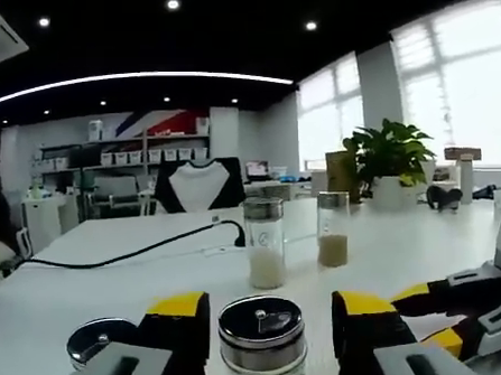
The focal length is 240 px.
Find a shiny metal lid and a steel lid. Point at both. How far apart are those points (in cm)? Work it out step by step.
Shiny metal lid: at (257, 208), depth ~ 29.8 cm
Steel lid: at (261, 321), depth ~ 9.9 cm
Difference in the image plane ~ 4.1 cm
Depth difference = 29.8 - 9.9 = 19.9 cm
Straight-line distance = sqrt(difference in the image plane**2 + depth difference**2) = sqrt(4.1**2 + 19.9**2) = 20.3 cm
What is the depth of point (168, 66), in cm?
346.0
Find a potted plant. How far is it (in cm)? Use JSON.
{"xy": [391, 153], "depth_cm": 82.3}
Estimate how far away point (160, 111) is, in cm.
472.6
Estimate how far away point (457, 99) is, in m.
1.68
